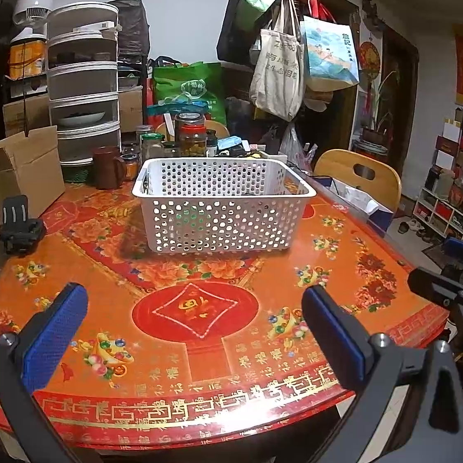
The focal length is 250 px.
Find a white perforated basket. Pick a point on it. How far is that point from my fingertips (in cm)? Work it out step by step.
Where the fingertips would meet: at (194, 277), depth: about 13.1 cm
White perforated basket: at (213, 204), depth: about 38.1 cm
Ahead = object depth - fingertip depth = 38.1 - 13.1 = 25.0 cm
Right of the fingertips: about 2.9 cm
Down from the fingertips: about -4.5 cm
Distance = sqrt(ahead^2 + right^2 + down^2) = sqrt(25.0^2 + 2.9^2 + (-4.5)^2) = 25.6 cm
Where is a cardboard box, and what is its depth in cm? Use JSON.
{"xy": [19, 165], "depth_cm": 45.2}
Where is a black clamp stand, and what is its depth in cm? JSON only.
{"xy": [21, 234], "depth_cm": 40.5}
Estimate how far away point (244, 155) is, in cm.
89.7
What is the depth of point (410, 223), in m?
2.074
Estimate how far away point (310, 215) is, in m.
0.587
